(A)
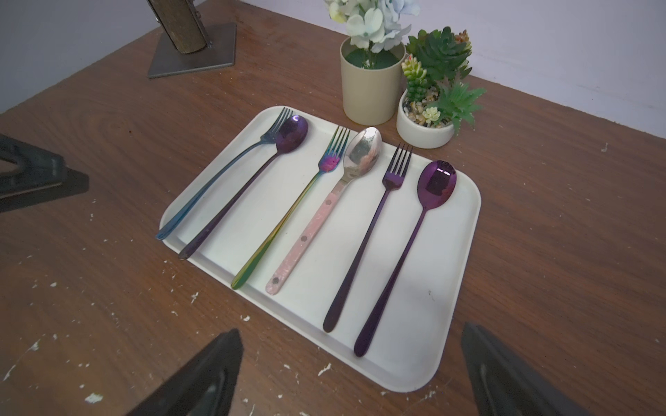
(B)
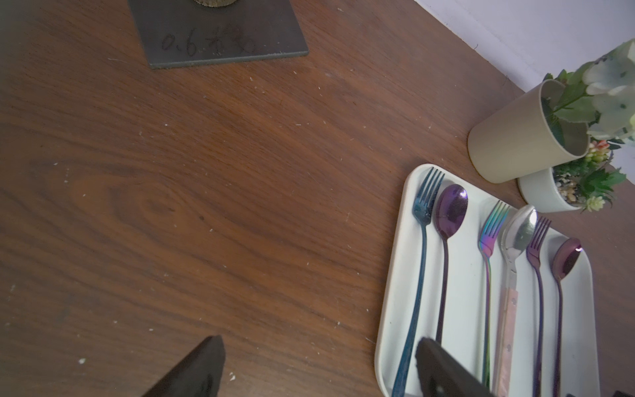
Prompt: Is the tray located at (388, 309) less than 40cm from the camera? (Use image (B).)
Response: Yes

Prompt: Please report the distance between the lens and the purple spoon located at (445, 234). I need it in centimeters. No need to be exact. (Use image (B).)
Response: Approximately 25cm

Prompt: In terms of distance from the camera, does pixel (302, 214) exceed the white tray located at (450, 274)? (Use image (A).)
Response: Yes

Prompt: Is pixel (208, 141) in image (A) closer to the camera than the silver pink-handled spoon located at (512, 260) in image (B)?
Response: No

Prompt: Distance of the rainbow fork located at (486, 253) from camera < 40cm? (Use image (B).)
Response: Yes

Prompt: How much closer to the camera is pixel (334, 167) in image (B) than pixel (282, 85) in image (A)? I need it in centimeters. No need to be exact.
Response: 16cm

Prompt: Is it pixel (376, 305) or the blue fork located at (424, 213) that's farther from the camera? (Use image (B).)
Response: The blue fork located at (424, 213)

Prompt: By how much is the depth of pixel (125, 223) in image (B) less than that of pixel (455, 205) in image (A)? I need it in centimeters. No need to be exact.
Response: 10cm

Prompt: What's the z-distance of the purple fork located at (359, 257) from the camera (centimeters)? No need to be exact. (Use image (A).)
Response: Approximately 24cm

